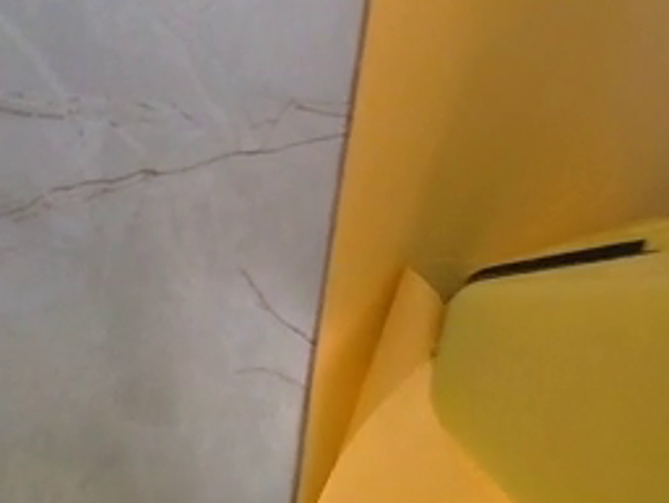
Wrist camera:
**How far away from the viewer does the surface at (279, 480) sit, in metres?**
0.108

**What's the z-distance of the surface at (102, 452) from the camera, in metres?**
0.093

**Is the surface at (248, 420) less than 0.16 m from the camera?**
yes

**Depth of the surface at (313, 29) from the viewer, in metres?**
0.101

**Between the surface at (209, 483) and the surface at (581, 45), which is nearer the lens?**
surface at (209, 483)

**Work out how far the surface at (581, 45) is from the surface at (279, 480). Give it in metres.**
0.066

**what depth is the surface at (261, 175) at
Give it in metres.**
0.100

